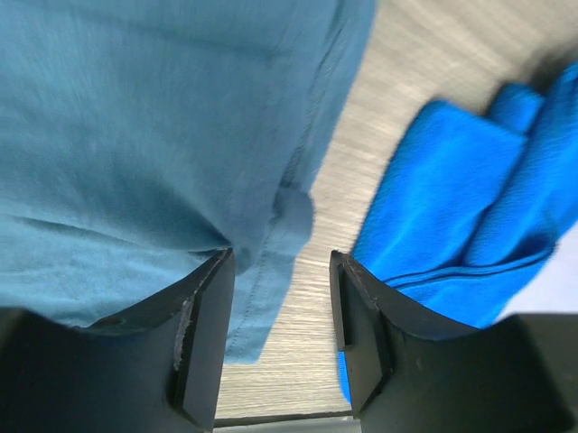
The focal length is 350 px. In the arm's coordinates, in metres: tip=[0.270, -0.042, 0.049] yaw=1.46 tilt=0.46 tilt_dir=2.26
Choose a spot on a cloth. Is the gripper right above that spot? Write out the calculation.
Cloth: pixel (167, 128)
Spot straight below the gripper: (270, 233)
Offset right in the image ≈ -0.037 m
Offset up in the image ≈ 0.051 m
Image right, in the arm's axes = (cos(yaw), sin(yaw)) = (cos(1.46), sin(1.46)) = (0.111, 0.994)
Image up, in the arm's axes = (-sin(yaw), cos(yaw)) = (-0.994, 0.111)
Move = offset right × image right + offset up × image up = -0.037 × (0.111, 0.994) + 0.051 × (-0.994, 0.111) = (-0.055, -0.031) m
Goal = tip + move = (0.270, -0.042) + (-0.055, -0.031) = (0.215, -0.073) m
Length of the move = √((-0.055)² + (-0.031)²) = 0.063 m
Lined up (within 0.02 m)? 0.063 ≥ 0.02, so no
